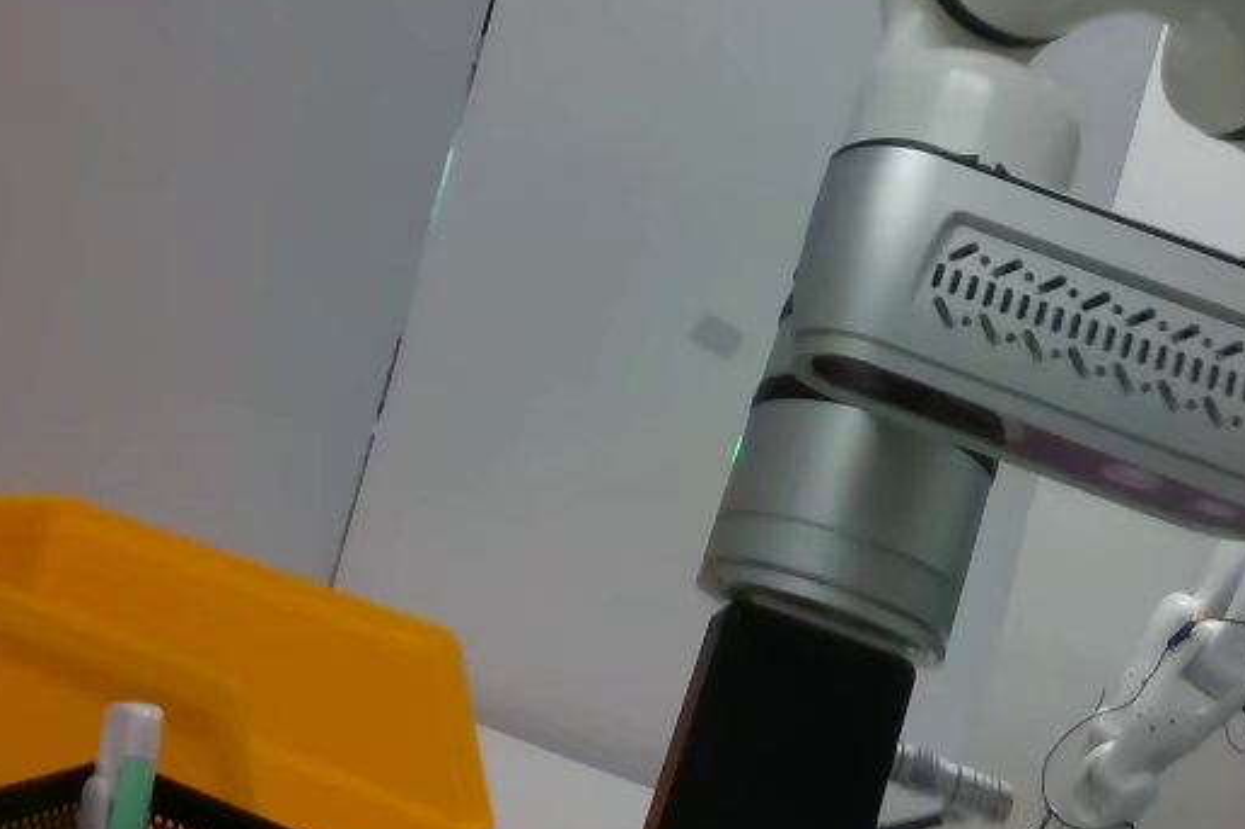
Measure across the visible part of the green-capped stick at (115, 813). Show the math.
Physical span ~ 1.4 cm
Endpoints: (81, 806), (145, 819)
Span in the image = sqrt((145 - 81)**2 + (819 - 806)**2) = 65 px
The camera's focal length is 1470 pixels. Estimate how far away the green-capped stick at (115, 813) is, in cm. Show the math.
Distance from the camera = focal length * physical span / span in the image = 1470 * 1.4 / 65 = 31.7 cm
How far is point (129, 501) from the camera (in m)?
0.721
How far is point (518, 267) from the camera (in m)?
0.931
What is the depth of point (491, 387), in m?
0.930
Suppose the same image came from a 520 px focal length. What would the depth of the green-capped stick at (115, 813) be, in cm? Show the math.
Distance from the camera = focal length * physical span / span in the image = 520 * 1.4 / 65 = 11.2 cm
